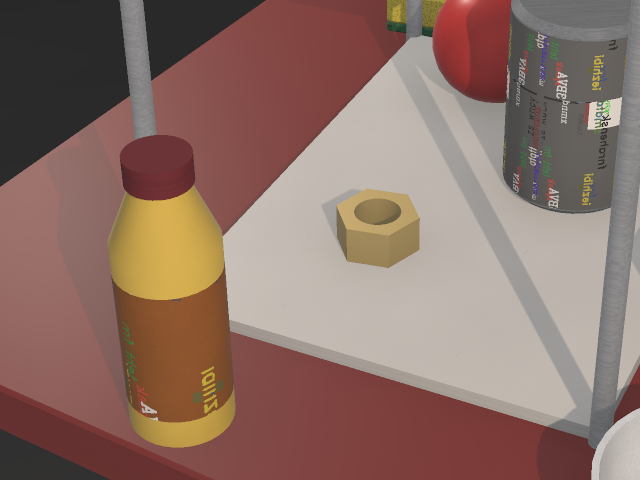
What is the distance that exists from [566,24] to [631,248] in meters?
0.178

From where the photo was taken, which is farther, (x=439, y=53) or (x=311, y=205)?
(x=439, y=53)

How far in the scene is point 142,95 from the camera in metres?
0.700

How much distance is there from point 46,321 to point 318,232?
14.9 cm

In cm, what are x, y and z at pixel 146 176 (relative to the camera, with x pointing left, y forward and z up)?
(7.0, 62.4, 2.6)

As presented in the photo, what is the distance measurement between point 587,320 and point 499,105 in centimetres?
20.8

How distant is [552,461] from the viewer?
0.682 meters

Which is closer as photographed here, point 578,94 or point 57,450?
point 57,450

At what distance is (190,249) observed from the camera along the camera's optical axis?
64.1 centimetres

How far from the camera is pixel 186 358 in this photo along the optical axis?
26.28 inches

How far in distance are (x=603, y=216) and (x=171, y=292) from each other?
27.8cm

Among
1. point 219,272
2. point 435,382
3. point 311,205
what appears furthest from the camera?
point 311,205

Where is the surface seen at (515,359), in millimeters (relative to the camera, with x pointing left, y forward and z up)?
(-92, 729, -56)

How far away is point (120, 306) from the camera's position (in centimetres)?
66.3

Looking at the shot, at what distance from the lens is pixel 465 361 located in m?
0.728

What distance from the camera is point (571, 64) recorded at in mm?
771

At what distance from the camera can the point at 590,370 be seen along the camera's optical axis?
28.38 inches
